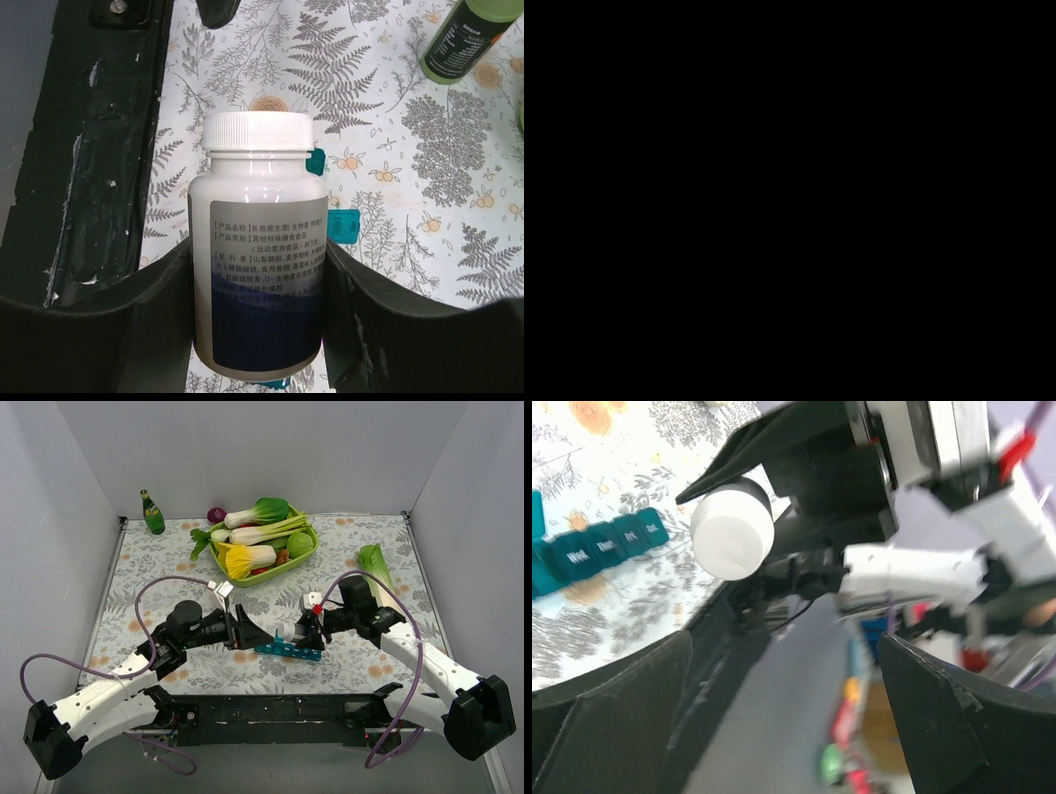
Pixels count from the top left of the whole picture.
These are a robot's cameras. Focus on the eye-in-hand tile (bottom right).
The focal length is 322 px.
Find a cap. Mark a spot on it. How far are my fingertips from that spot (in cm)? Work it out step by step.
Where the fingertips would meet: at (784, 639), depth ~ 14.9 cm
Cap: at (732, 535), depth ~ 16.9 cm
Forward = object depth - fingertip depth = 16.9 - 14.9 = 2.0 cm
Right of the fingertips ~ -2.7 cm
Down from the fingertips ~ -5.2 cm
Distance = sqrt(forward**2 + right**2 + down**2) = sqrt(2.0**2 + (-2.7)**2 + (-5.2)**2) = 6.2 cm
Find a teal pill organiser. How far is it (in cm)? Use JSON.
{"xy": [602, 548], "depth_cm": 28.1}
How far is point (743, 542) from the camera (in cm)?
17.1
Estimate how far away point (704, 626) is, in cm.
41.9
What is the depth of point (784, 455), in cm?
22.8
